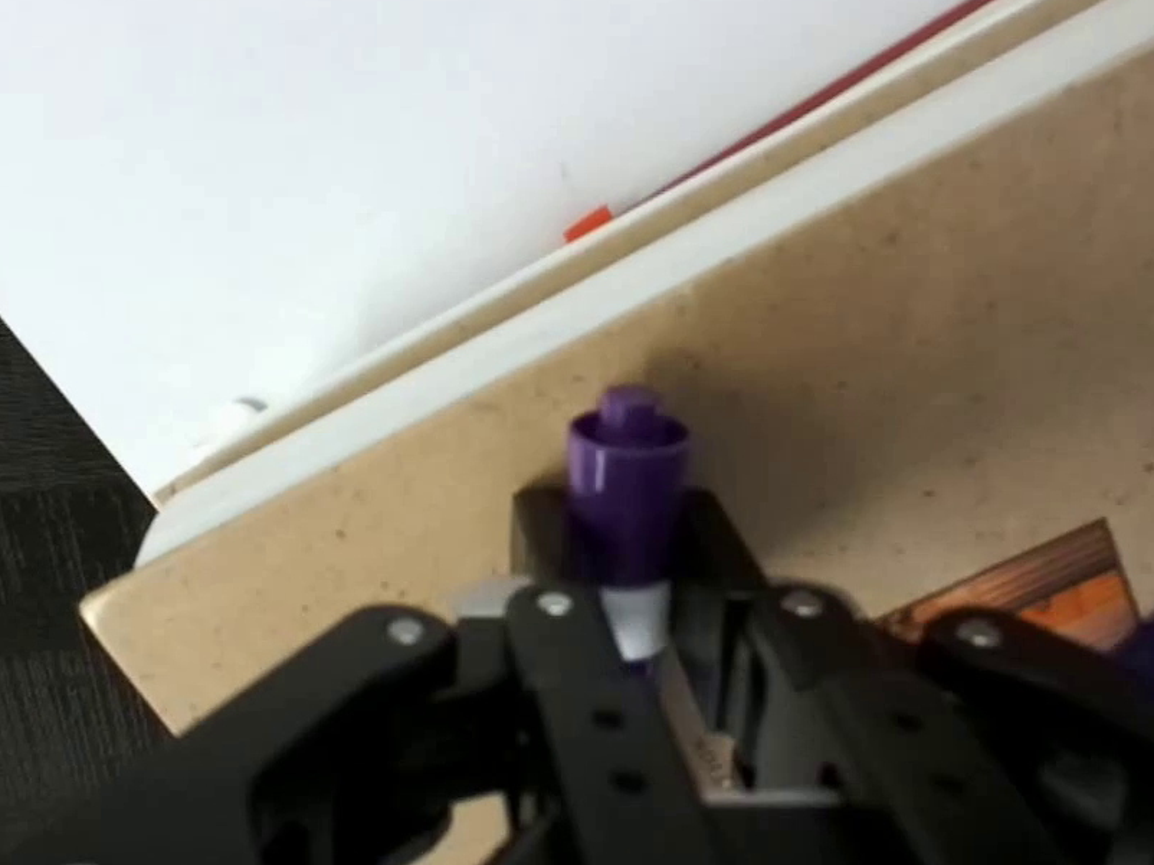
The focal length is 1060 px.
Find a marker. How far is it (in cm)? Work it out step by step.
Position in the image: (630, 441)
Edge pixels: (573, 524), (675, 524)
Size in pixels = 675 - 573 = 102 px
Actual size ~ 1.5 cm
Distance = focal length * actual size / size in pixels = 1060 * 1.5 / 102 = 15.6 cm
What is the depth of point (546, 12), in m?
0.233
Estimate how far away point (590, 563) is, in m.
0.160
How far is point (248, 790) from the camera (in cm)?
9.3
